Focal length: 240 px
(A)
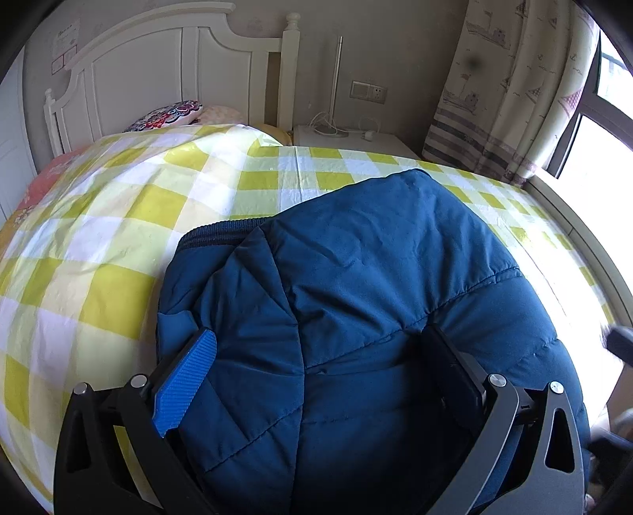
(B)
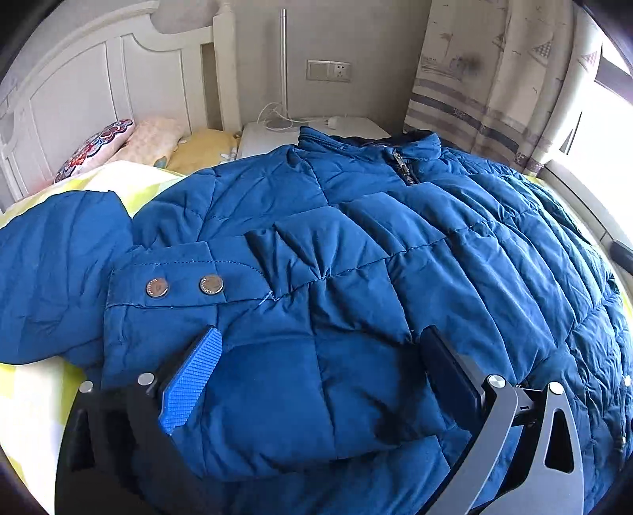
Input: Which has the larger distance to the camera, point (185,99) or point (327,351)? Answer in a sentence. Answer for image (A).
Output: It's point (185,99).
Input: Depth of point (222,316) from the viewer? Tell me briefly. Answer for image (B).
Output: Depth: 116 mm.
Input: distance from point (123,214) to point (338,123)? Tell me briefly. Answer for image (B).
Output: Estimated: 817 mm.
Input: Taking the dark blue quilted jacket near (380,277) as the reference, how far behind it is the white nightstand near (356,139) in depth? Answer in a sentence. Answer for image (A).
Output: My estimate is 810 mm.
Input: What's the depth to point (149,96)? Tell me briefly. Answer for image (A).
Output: Estimated at 736 mm.
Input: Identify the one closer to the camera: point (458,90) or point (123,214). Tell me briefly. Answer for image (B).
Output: Point (123,214), I think.
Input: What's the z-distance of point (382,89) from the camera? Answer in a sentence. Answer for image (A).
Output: Its depth is about 908 mm.
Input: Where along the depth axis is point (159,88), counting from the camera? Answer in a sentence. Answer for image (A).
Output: It's 724 mm away.
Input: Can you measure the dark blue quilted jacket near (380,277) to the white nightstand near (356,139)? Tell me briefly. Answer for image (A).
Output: Just about 971 mm.
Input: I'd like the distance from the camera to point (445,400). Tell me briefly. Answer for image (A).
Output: Estimated at 79 mm.
